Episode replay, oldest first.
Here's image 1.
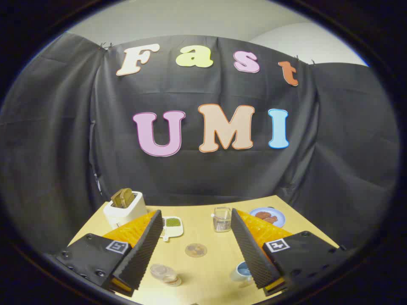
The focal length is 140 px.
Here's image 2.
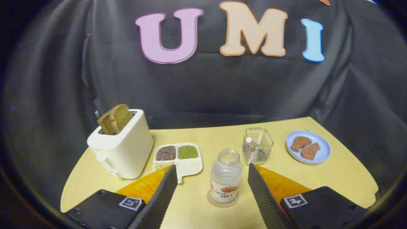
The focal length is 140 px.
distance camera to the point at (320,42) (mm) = 506
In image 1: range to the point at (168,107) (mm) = 715
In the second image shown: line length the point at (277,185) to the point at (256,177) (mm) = 25
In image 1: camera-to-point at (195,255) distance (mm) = 351
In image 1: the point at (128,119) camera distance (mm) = 698
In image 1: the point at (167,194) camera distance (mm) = 815
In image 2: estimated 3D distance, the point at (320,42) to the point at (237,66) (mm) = 569
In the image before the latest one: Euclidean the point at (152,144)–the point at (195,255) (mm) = 665
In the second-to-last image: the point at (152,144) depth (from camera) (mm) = 750
